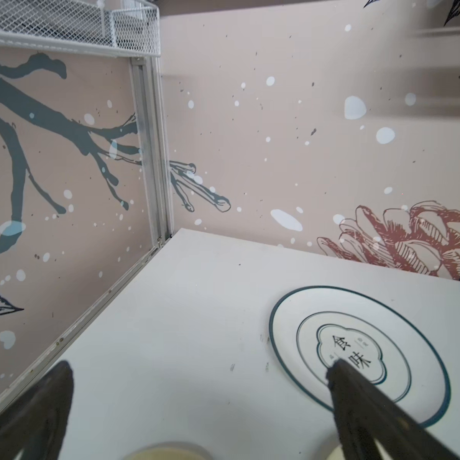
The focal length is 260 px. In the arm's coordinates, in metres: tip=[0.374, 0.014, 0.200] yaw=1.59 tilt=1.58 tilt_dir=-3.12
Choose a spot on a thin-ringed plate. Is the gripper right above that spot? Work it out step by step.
Thin-ringed plate: at (329, 323)
Where the gripper would land: below the image
Gap right in the image ≈ 0.176 m
Gap up in the image ≈ 0.190 m
Image right, in the arm's axes = (cos(yaw), sin(yaw)) = (cos(1.59), sin(1.59)) = (-0.019, 1.000)
Image up, in the arm's axes = (-sin(yaw), cos(yaw)) = (-1.000, -0.019)
Move = gap right × image right + gap up × image up = 0.176 × (-0.019, 1.000) + 0.190 × (-1.000, -0.019) = (-0.193, 0.172) m
Goal = tip + move = (0.374, 0.014) + (-0.193, 0.172) = (0.181, 0.186) m
Distance to move = √((-0.193)² + 0.172²) = 0.259 m
Lined up (within 0.02 m)? 0.259 ≥ 0.02, so no
